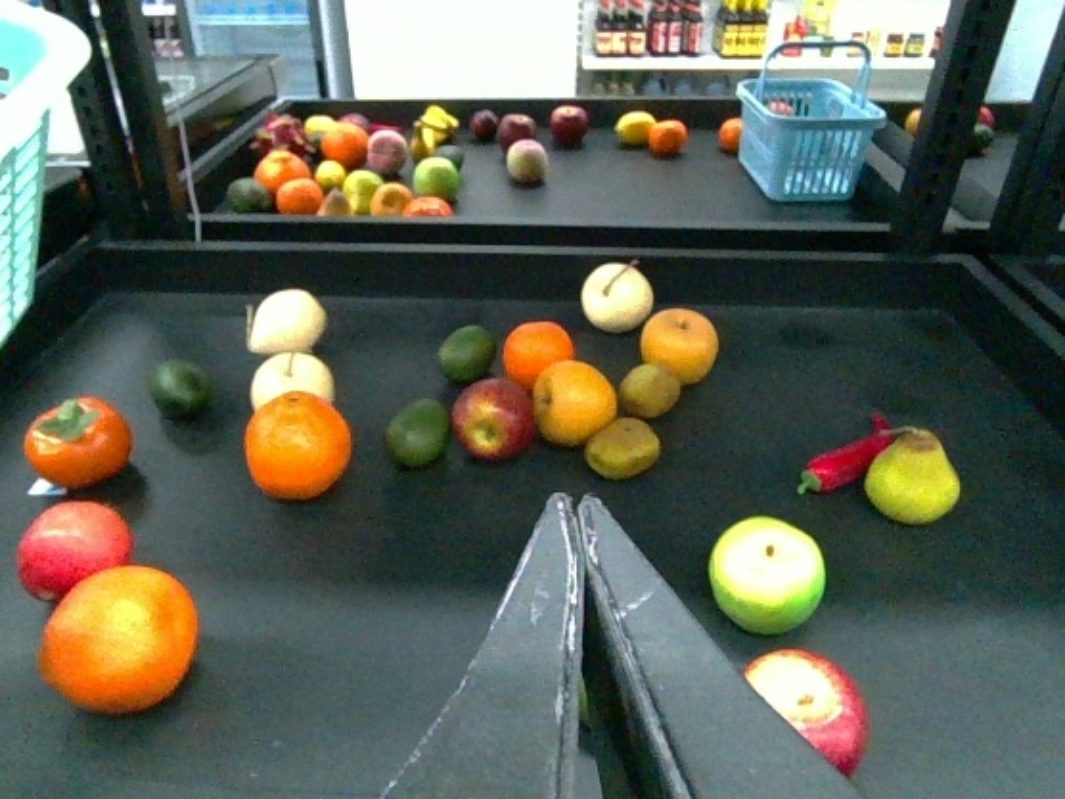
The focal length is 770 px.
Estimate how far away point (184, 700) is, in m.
0.54
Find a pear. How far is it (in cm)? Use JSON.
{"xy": [912, 478], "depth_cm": 65.8}
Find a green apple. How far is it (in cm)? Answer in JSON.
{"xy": [769, 571], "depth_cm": 56.0}
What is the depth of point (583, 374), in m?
0.77
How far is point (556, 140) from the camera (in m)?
1.73
